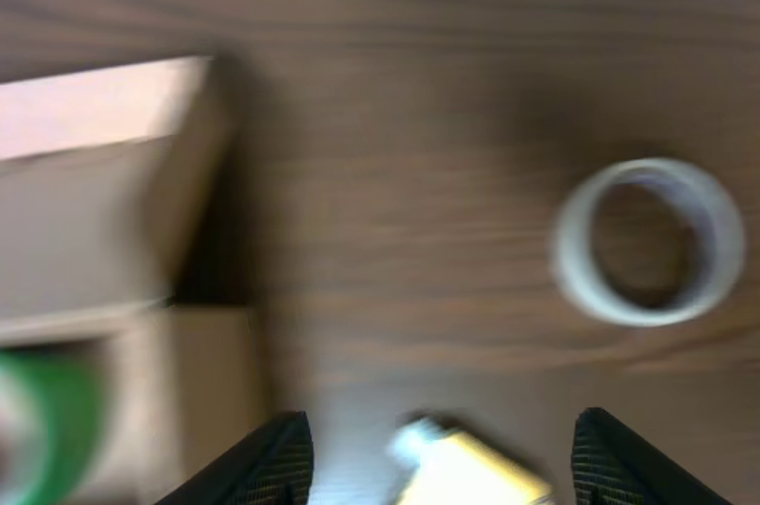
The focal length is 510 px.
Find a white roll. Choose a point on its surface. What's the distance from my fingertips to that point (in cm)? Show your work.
Where the fingertips would meet: pixel (439, 447), depth ≈ 9.5 cm
White roll: pixel (690, 192), depth ≈ 28.4 cm
Forward = object depth − fingertip depth = 28.4 − 9.5 = 18.9 cm
Right of the fingertips ≈ 14.2 cm
Down from the fingertips ≈ -7.4 cm
Straight-line distance = √(forward² + right² + down²) = √(18.9² + 14.2² + (-7.4)²) = 24.8 cm
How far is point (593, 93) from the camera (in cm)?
30.1
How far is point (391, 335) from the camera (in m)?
0.29
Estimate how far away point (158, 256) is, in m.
0.20
